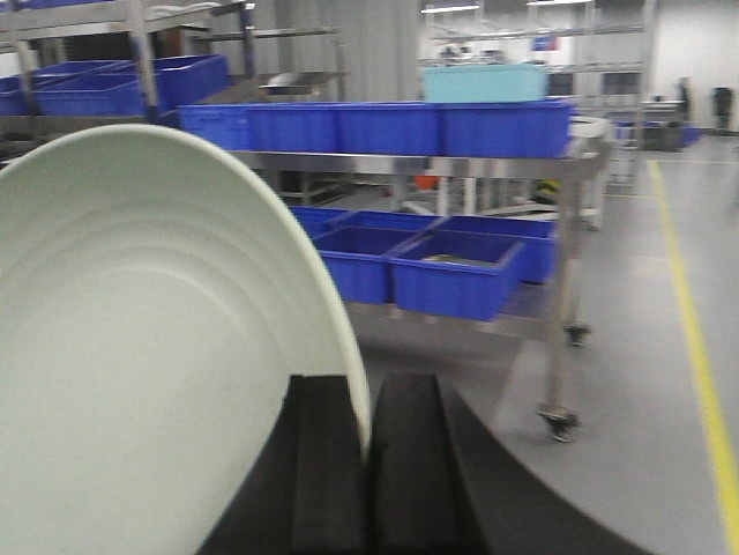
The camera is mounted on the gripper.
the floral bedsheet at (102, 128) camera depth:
no floral bedsheet visible
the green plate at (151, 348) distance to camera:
15.3 centimeters
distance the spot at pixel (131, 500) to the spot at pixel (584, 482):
173.7 centimeters
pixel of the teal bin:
(485, 81)
